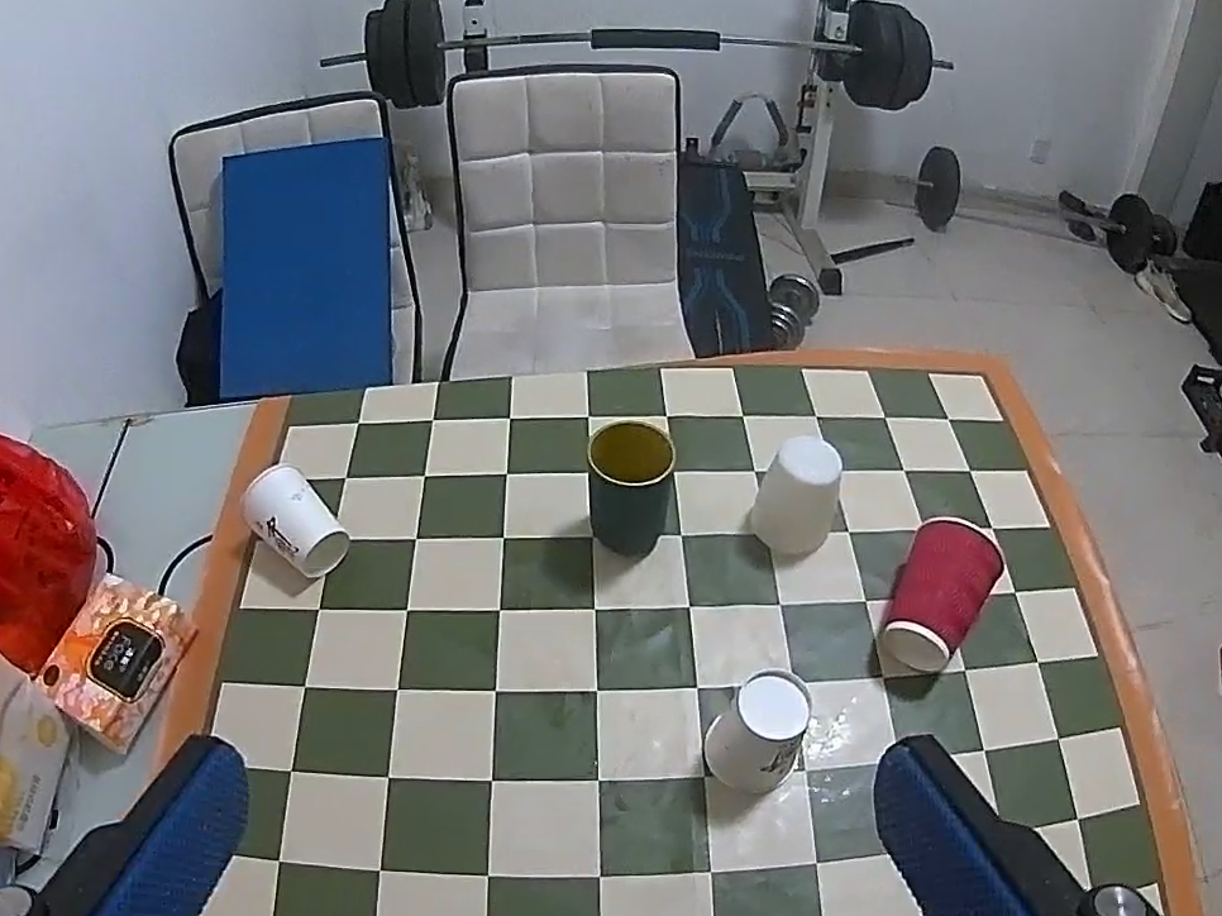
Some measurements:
> Now find how far the plain white cup near (281, 509) is from the red cup near (941, 590).
57.9 centimeters.
> Would you mind estimating how wide the dark green cup near (631, 458) is?
6.7 centimeters.
> Estimate the camera's range to the dark green cup near (631, 458).
66.5 centimeters.
> How far does the dark green cup near (631, 458) extend at its longest?
12.2 centimeters.
